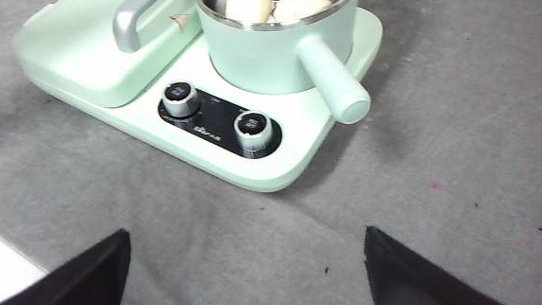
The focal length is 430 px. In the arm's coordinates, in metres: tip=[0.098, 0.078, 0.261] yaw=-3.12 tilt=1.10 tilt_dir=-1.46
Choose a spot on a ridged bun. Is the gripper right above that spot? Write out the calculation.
Ridged bun: pixel (303, 6)
Spot straight below the gripper: below the image
Offset right in the image ≈ 0.035 m
Offset up in the image ≈ 0.306 m
Image right, in the arm's axes = (cos(yaw), sin(yaw)) = (cos(-3.12), sin(-3.12)) = (-1.000, -0.022)
Image up, in the arm's axes = (-sin(yaw), cos(yaw)) = (0.022, -1.000)
Move = offset right × image right + offset up × image up = 0.035 × (-1.000, -0.022) + 0.306 × (0.022, -1.000) = (-0.028, -0.307) m
Target = tip + move = (0.098, 0.078) + (-0.028, -0.307) = (0.070, -0.229) m
Length of the move = √((-0.028)² + (-0.307)²) = 0.308 m
Lined up (within 0.02 m)? 0.308 ≥ 0.02, so no
